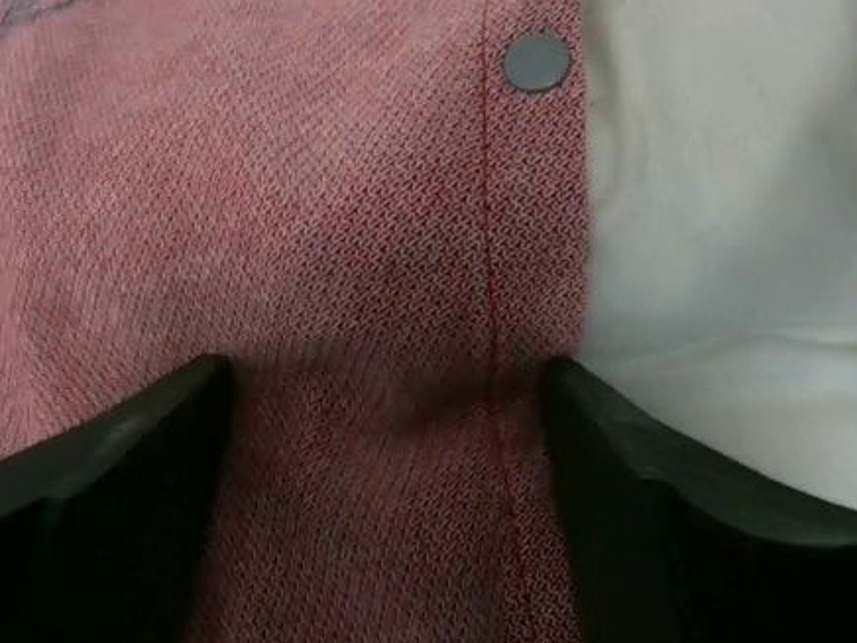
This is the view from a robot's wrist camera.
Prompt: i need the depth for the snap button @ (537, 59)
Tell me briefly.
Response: Around 0.140 m.

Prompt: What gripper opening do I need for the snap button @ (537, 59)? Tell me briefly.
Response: Best guess: 0.012 m.

